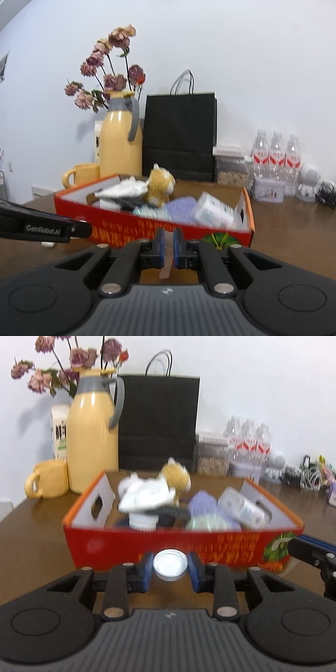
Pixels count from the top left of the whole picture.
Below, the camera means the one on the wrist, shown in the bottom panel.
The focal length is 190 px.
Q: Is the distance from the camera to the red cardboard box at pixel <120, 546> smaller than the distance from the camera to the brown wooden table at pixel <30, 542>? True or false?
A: True.
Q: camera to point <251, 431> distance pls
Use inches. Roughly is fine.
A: 25 in.
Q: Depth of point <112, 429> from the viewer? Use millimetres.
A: 424 mm.
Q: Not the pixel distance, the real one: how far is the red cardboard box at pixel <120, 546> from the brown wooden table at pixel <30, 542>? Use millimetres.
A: 189 mm.
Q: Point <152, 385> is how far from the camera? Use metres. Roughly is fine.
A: 0.49 m.
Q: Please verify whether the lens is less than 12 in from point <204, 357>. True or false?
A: False.
